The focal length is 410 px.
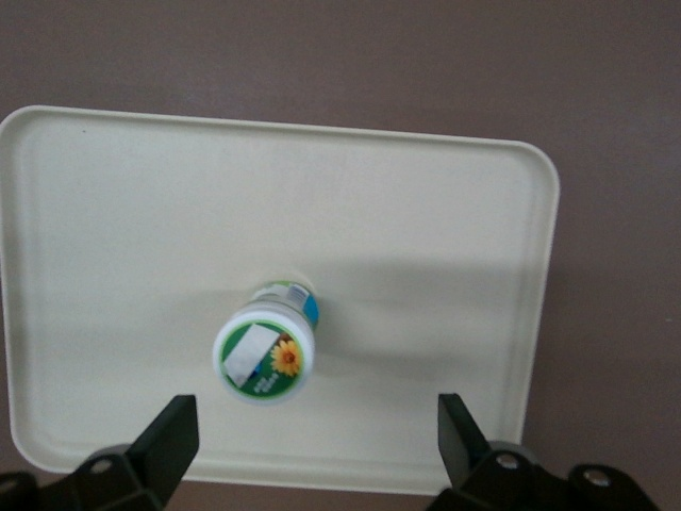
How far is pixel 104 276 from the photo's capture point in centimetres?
29.8

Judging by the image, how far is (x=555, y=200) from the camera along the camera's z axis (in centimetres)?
28.2

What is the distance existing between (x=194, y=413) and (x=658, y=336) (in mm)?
335

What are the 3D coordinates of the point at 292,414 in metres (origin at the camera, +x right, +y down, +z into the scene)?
(-0.041, 0.123, 0.316)

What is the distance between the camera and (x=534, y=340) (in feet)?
0.986

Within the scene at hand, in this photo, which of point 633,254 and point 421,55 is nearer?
point 421,55

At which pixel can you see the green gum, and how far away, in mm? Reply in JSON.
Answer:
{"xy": [266, 345], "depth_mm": 202}

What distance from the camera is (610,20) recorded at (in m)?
0.273

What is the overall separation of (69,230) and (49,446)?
0.174 metres

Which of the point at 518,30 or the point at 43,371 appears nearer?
the point at 518,30

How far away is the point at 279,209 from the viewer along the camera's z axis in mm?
291

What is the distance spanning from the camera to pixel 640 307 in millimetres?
305

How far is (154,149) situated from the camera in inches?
11.18

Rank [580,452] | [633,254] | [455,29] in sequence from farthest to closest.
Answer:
[580,452] > [633,254] > [455,29]

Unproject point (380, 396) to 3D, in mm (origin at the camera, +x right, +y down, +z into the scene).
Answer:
(27, 108, 314)

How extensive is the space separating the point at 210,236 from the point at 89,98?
124 millimetres

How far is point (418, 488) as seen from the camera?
0.322 metres

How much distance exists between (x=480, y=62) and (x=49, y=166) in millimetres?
308
